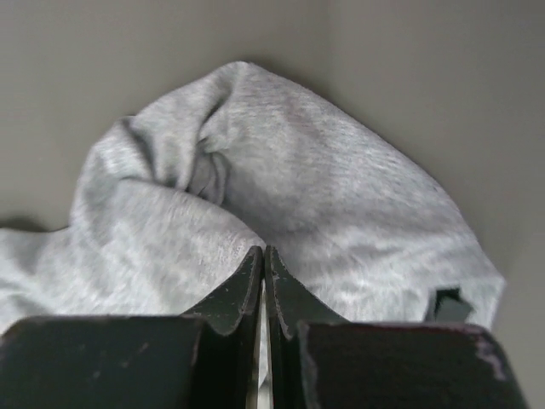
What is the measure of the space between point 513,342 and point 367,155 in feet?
0.45

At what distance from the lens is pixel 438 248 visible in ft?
0.52

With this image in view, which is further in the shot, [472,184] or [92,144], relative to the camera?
[92,144]

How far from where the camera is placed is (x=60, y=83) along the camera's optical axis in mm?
193

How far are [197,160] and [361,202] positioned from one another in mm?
91

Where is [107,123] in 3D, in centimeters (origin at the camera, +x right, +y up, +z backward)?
(-9.7, 4.9, -19.5)

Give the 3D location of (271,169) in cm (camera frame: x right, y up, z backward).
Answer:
(-0.1, 2.0, -17.8)

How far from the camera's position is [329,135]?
164 millimetres

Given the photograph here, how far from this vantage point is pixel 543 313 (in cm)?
17.7

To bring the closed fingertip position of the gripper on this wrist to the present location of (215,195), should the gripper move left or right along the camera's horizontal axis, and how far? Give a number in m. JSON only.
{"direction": "left", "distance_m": 0.029}

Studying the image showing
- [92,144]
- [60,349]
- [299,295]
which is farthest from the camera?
[92,144]

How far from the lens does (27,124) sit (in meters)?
0.21

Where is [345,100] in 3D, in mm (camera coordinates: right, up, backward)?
(36, 52, -162)

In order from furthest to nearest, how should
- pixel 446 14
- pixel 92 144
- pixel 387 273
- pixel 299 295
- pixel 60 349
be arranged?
1. pixel 92 144
2. pixel 387 273
3. pixel 446 14
4. pixel 299 295
5. pixel 60 349

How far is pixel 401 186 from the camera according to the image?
16.4cm

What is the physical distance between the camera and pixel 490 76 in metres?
0.15

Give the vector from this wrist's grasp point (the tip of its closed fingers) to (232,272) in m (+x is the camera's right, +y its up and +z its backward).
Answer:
(-0.017, -0.014, -0.025)

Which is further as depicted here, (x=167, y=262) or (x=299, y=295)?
(x=167, y=262)

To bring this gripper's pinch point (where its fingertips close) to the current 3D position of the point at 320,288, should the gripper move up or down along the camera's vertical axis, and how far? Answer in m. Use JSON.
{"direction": "down", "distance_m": 0.026}

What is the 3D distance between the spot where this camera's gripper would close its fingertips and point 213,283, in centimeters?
4.8

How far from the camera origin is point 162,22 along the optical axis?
169 millimetres

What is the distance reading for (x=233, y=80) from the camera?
0.542 feet

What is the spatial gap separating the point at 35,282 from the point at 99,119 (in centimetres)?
12.5

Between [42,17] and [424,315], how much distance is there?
0.877 ft

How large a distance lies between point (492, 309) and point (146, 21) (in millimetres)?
235

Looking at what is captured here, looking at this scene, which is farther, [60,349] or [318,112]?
[318,112]
